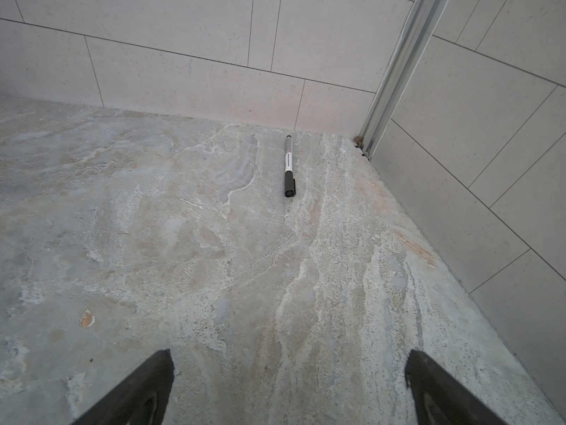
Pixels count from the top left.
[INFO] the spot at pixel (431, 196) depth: 34.6 centimetres
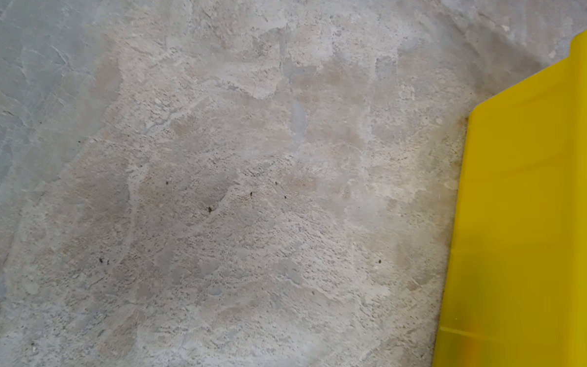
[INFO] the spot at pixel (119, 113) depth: 15.8 centimetres
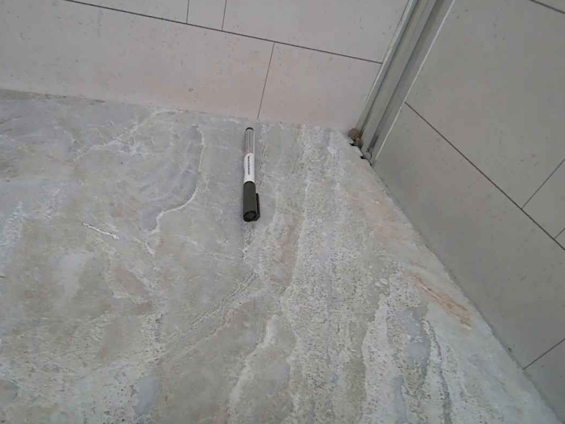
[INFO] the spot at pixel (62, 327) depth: 18.1 centimetres
